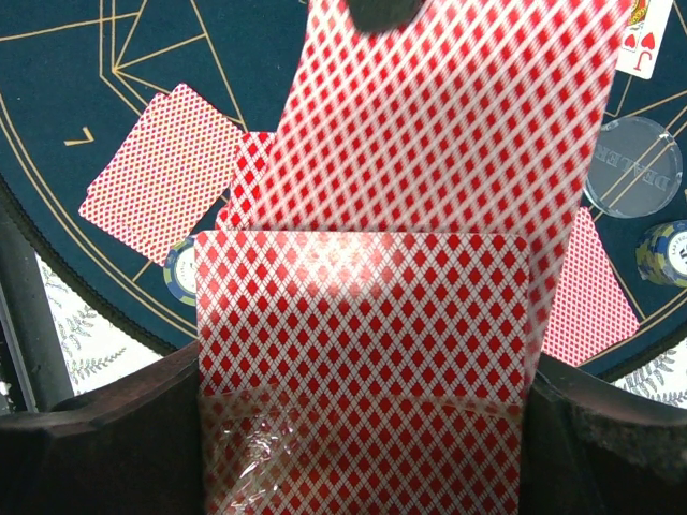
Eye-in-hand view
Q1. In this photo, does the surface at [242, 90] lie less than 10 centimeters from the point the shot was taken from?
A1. no

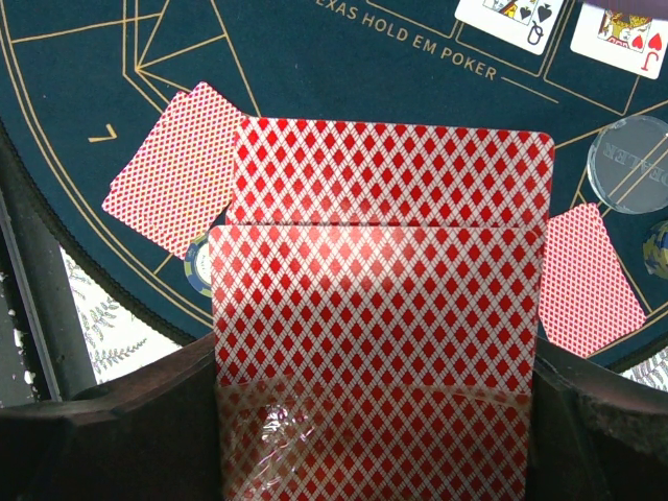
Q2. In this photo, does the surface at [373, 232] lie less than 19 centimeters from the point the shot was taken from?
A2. yes

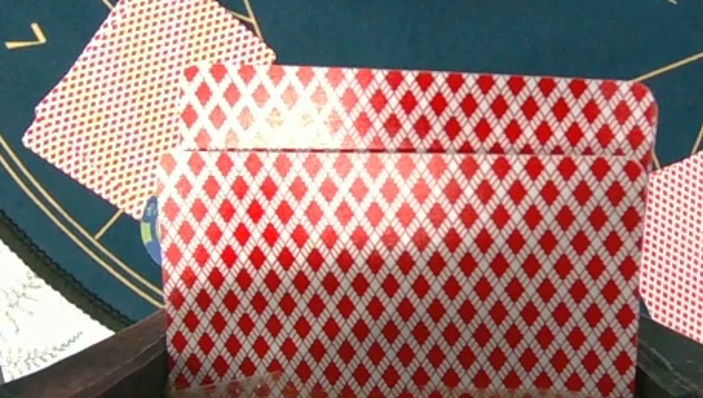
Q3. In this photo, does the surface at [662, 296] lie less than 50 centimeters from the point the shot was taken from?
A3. yes

